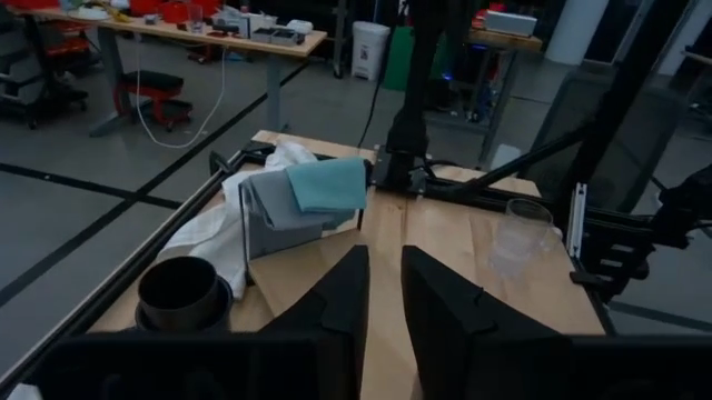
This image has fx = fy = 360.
Query: The black mug located at [184, 295], left of the hand or right of it?
Result: left
Query: Does the hand have to go higher or lower in its camera image to point at the black mug located at [184, 295]?
Result: down
Query: how far ahead along the gripper direction is the black mug located at [184, 295]
(in cm) Round it. Say it as you would aloud.
Result: twenty-six centimetres
